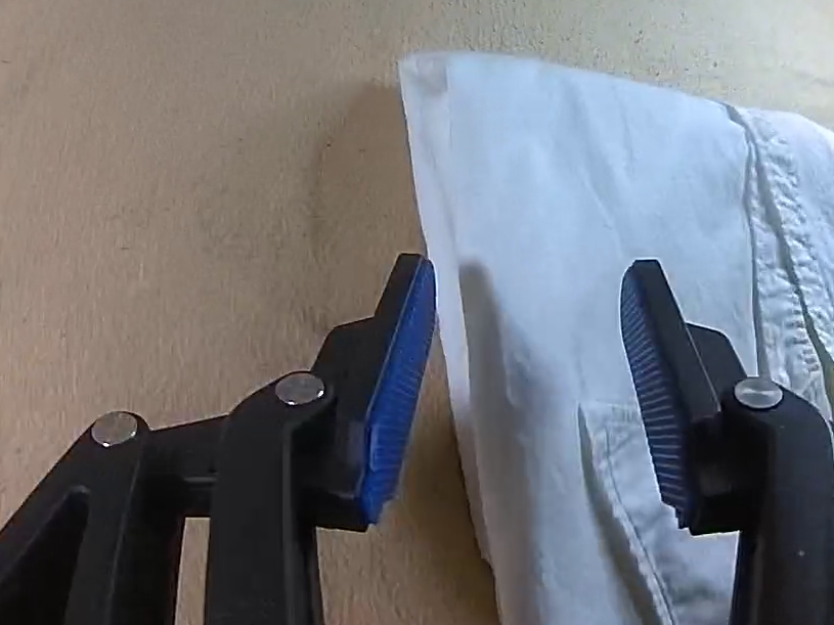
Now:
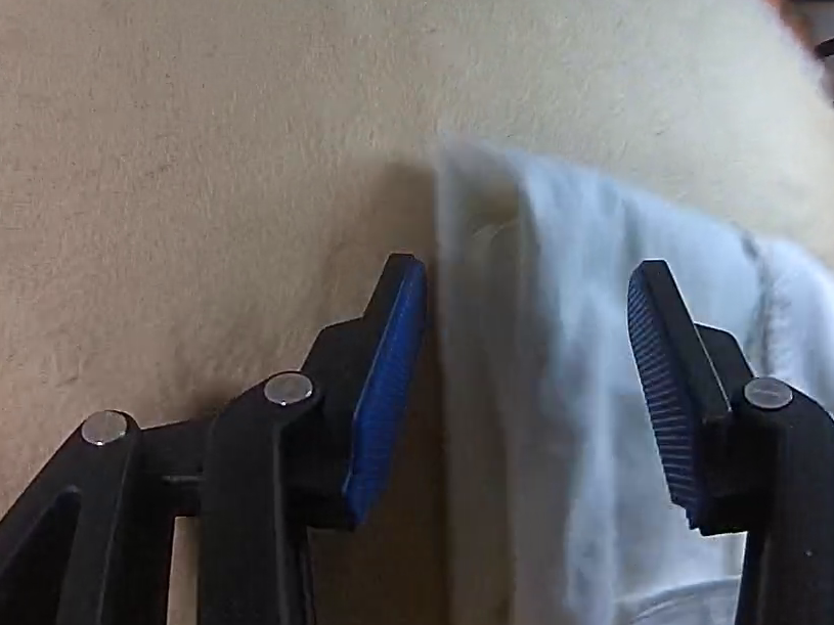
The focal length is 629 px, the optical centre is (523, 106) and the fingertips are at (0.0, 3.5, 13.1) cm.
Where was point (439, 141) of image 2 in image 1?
[406, 65]
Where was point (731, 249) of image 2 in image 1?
[709, 114]
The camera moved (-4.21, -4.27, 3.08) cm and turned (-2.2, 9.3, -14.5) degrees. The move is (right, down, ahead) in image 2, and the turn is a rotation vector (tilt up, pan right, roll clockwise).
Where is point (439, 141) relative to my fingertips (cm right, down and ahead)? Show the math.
Match in image 1: (406, 65)
Lens distortion: small
Without the rotation = (406, 65) rotated by (2.2, -9.3, 14.5) degrees = (315, -4)
Parallax in y = -4 - 141 = -145 px
Pixels from centre = -4 - 106 = -110 px
Depth = (focal length · move down - pixels from centre · move ahead) / parallax = (629 · (-4.27) - (-110) · 3.08) / (-145) = (-2685.83 - (-338.8)) / (-145) = -2347.03 / (-145) = 16.2 cm
Right of the camera = (x - centre x) · depth / focal length = (439 - 523) · 16.2 / 629 = -2.2 cm
Down from the camera = (y - centre y) · depth / focal length = (141 - 106) · 16.2 / 629 = 0.9 cm
From the fingertips = (right, down, depth) - fingertips = (-2.2, 0.9, 16.2) - (0.0, 3.5, 13.1) = (-2.2, -2.6, 3.1) cm
Between the fingers? no
